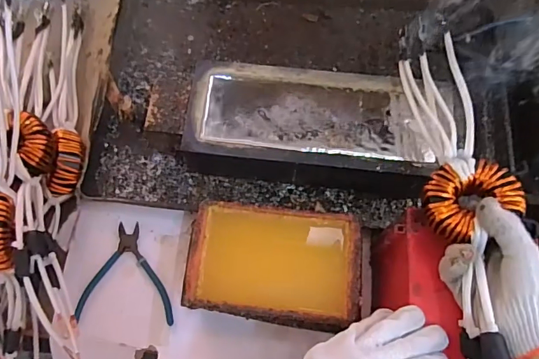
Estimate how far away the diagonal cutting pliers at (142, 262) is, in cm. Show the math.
Opposite edges: (137, 223), (78, 322)
True span parallel to the image plane ≈ 15.4 cm
Span in the image = √((137 − 78)² + (322 − 223)²) = 115 px
Focal length ≈ 440 px
Distance = focal length × true span ÷ span in the image = 440 × 15.4 ÷ 115 = 58.9 cm
